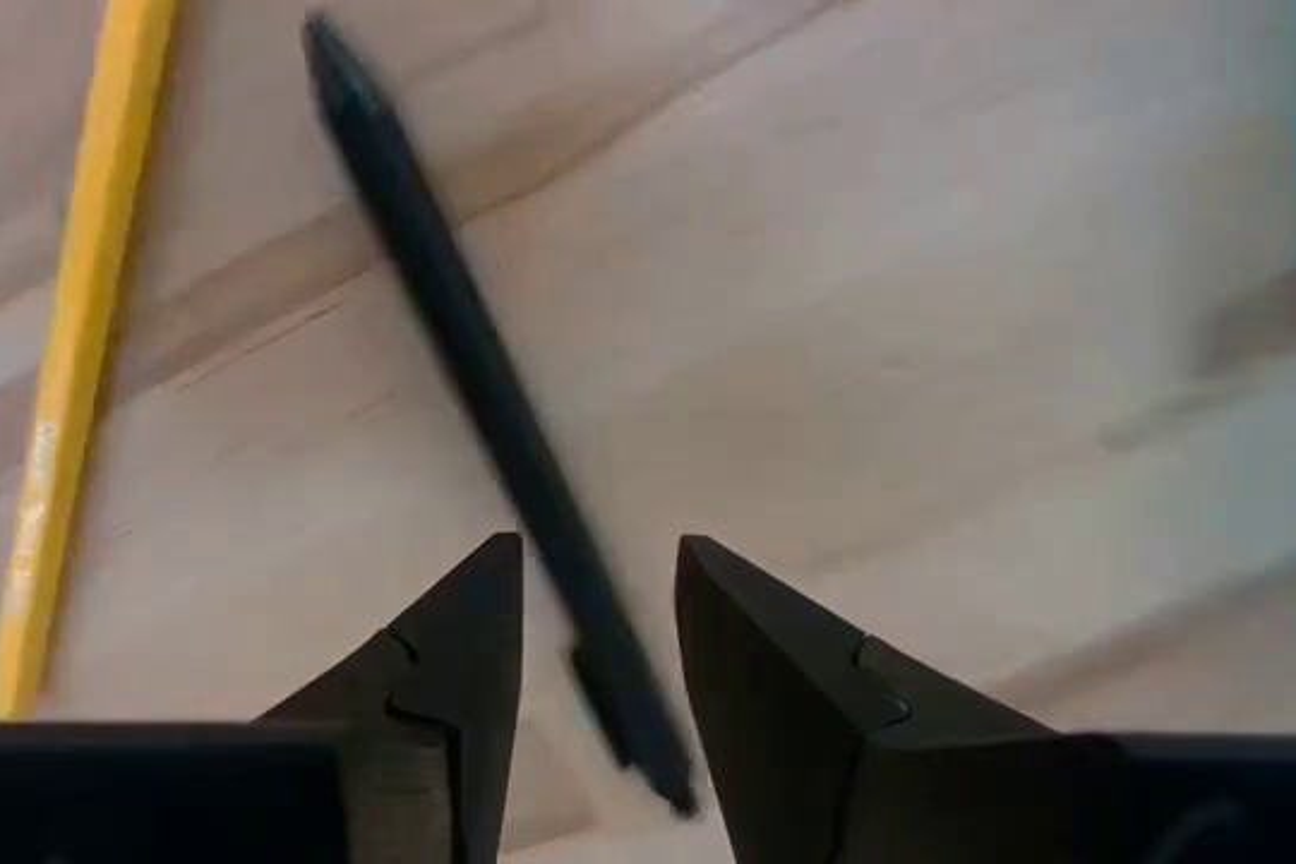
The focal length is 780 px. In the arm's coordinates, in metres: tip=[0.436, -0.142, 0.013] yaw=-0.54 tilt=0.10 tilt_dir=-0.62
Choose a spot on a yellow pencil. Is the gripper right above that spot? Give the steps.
Yellow pencil: at (70, 382)
Where the gripper would land: (593, 521)
Gap right in the picture ≈ -0.075 m
Gap up in the picture ≈ 0.026 m
Picture right, in the arm's axes = (cos(yaw), sin(yaw)) = (cos(-0.54), sin(-0.54)) = (0.858, -0.514)
Picture up, in the arm's axes = (-sin(yaw), cos(yaw)) = (0.514, 0.858)
Move = gap right · picture right + gap up · picture up = -0.075 · (0.858, -0.514) + 0.026 · (0.514, 0.858) = (-0.051, 0.061) m
Target = tip + move = (0.436, -0.142) + (-0.051, 0.061) = (0.385, -0.081) m
Distance to move = √((-0.051)² + 0.061²) = 0.080 m
Lined up (within 0.02 m)? 0.080 ≥ 0.02, so no
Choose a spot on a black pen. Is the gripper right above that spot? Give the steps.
Black pen: at (486, 433)
Where the gripper would land: (593, 521)
Gap right in the picture ≈ -0.016 m
Gap up in the picture ≈ 0.016 m
Picture right, in the arm's axes = (cos(yaw), sin(yaw)) = (cos(-0.54), sin(-0.54)) = (0.858, -0.514)
Picture up, in the arm's axes = (-sin(yaw), cos(yaw)) = (0.514, 0.858)
Move = gap right · picture right + gap up · picture up = -0.016 · (0.858, -0.514) + 0.016 · (0.514, 0.858) = (-0.006, 0.022) m
Target = tip + move = (0.436, -0.142) + (-0.006, 0.022) = (0.430, -0.120) m
Distance to move = √((-0.006)² + 0.022²) = 0.023 m
Lined up (within 0.02 m)? 0.023 ≥ 0.02, so no
